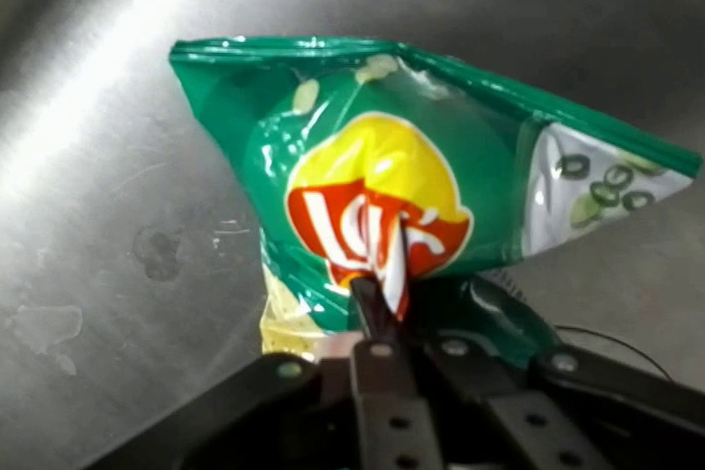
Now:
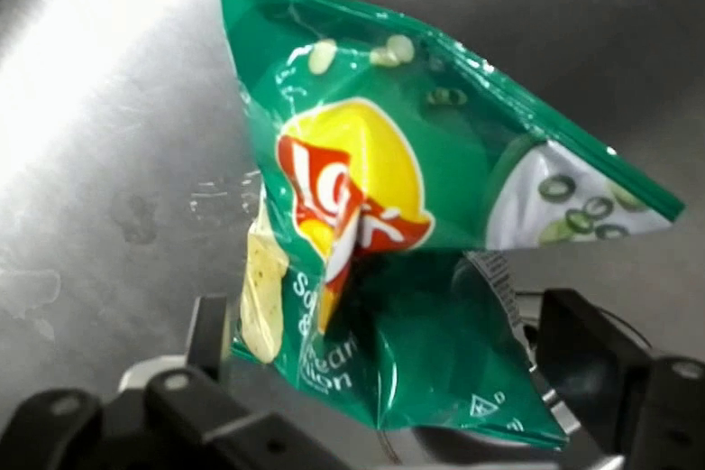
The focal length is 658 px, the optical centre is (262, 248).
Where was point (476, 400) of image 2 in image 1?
moved
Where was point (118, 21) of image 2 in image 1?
[143, 65]
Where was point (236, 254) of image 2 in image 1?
[257, 290]
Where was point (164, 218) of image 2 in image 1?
[186, 255]
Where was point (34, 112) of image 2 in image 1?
[58, 153]
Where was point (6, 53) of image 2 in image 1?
[32, 96]
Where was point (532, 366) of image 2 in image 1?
hidden
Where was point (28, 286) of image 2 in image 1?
[50, 322]
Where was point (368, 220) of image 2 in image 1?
moved
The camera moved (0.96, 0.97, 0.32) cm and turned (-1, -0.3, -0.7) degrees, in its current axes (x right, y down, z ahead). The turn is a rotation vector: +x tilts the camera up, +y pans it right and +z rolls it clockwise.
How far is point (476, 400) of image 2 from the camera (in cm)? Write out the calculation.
Same point in image 1: it moved, so can't triangulate
Estimated depth: about 19.2 cm
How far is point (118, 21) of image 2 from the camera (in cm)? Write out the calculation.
Same point in image 1: (143, 65)
Lens distortion: small
With the camera's turn undone = (143, 65) rotated by (1, 0.3, 0.7) degrees = (148, 51)
Disparity in x = 148 - 118 = 30 px
Pixels from centre = 148 - 262 = -114 px
Depth = (focal length * move right - pixels from centre * move ahead) / disparity = (658 * 0.96 - (-114) * 0.32) / 30 = (631.68 - (-36.48)) / 30 = 668.16 / 30 = 22.3 cm
